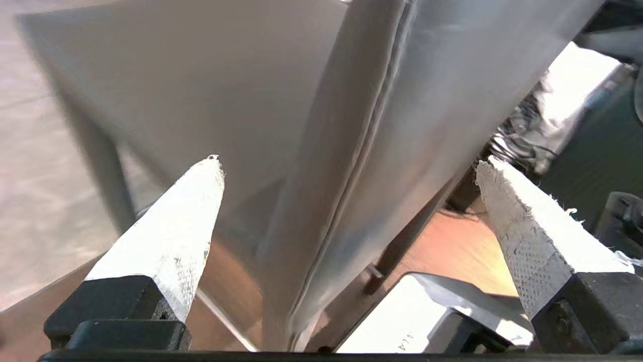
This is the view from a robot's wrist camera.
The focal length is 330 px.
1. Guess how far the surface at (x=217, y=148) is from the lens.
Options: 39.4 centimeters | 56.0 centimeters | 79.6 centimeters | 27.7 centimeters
27.7 centimeters
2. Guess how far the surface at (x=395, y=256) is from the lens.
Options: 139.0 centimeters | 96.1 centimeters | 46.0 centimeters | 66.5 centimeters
66.5 centimeters
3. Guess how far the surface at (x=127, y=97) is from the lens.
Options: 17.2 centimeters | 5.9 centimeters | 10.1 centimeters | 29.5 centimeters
29.5 centimeters
